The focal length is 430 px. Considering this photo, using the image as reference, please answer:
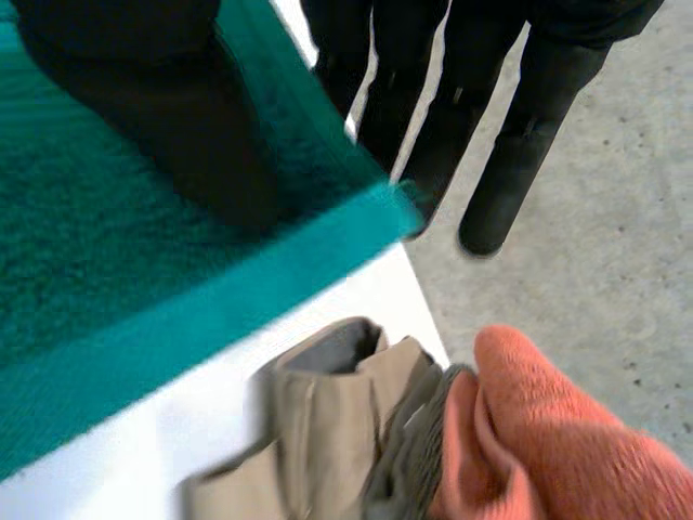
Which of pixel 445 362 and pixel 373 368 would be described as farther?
pixel 445 362

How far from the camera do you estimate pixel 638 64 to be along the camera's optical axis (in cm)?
45.2

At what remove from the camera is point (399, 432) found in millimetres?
228

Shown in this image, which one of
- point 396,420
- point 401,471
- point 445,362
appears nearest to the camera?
point 401,471

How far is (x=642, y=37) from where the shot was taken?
44.6 cm

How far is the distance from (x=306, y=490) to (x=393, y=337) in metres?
0.26

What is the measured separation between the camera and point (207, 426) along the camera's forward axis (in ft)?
0.60

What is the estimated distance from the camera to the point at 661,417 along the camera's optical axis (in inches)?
20.19

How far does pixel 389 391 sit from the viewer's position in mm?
243

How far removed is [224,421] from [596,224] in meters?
0.48

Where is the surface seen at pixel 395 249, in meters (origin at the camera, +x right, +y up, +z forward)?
(0.067, 0.009, 0.544)

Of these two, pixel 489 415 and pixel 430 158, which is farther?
pixel 489 415

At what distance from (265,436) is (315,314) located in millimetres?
102

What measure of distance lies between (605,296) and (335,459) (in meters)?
0.47

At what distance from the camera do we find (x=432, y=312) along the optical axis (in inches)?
23.09

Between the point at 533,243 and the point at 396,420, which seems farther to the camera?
the point at 533,243

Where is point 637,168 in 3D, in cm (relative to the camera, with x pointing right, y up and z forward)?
(32.8, 9.8, 47.1)

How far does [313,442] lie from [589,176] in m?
0.47

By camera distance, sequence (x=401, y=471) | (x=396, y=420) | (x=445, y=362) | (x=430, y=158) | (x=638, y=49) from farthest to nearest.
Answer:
(x=445, y=362), (x=638, y=49), (x=396, y=420), (x=401, y=471), (x=430, y=158)

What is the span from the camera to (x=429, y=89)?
0.53m

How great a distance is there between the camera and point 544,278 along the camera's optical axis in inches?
20.77

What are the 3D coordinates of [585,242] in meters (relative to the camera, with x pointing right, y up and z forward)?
(0.288, 0.017, 0.503)

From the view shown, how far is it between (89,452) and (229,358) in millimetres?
77
